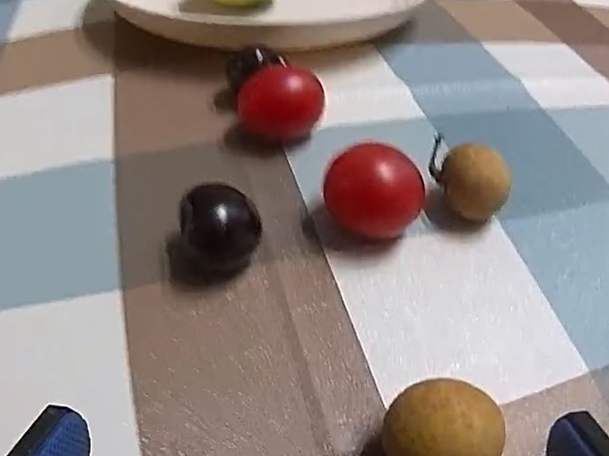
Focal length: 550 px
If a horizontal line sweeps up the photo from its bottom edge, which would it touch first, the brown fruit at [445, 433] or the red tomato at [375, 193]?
the brown fruit

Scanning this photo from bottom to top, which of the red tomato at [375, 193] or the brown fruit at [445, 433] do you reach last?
the red tomato

